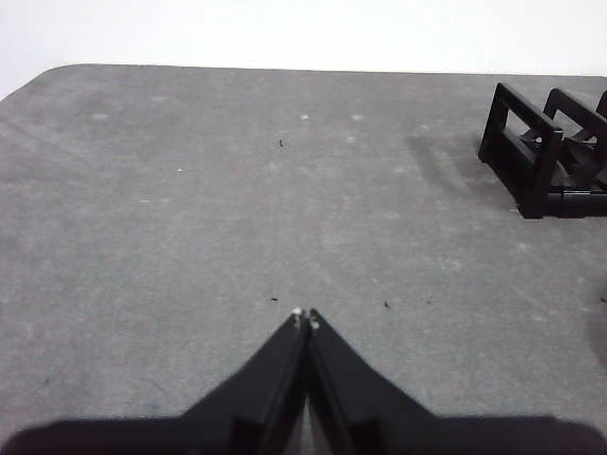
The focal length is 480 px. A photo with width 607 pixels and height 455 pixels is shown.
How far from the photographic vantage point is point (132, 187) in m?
0.426

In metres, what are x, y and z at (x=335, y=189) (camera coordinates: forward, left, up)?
(0.438, -0.029, 0.035)

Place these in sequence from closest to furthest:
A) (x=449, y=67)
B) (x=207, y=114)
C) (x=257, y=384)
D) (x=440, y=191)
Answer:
(x=257, y=384), (x=440, y=191), (x=207, y=114), (x=449, y=67)

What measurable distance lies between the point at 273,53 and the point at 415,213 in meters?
0.435

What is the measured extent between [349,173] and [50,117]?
0.350m

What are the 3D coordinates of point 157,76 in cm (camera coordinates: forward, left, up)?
(69.1, 20.8, 21.6)

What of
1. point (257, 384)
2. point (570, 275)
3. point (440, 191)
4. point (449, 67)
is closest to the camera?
point (257, 384)

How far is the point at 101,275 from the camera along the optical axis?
1.074ft

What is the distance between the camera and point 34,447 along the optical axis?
0.053m

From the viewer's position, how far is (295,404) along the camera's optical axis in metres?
0.107

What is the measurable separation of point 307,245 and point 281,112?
277 mm

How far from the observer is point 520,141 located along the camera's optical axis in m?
0.439

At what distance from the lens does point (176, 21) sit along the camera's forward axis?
702 mm

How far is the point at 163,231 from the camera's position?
14.62 inches

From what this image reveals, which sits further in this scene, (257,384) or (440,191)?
(440,191)

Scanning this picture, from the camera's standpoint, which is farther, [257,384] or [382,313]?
[382,313]

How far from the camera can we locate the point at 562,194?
0.399 meters

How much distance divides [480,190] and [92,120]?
0.425 meters

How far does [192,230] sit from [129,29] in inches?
18.54

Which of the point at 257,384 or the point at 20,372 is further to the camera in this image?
the point at 20,372

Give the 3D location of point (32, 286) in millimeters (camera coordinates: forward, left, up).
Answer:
(316, 177, -39)

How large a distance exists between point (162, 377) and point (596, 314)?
0.894ft

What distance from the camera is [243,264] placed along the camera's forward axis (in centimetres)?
34.2
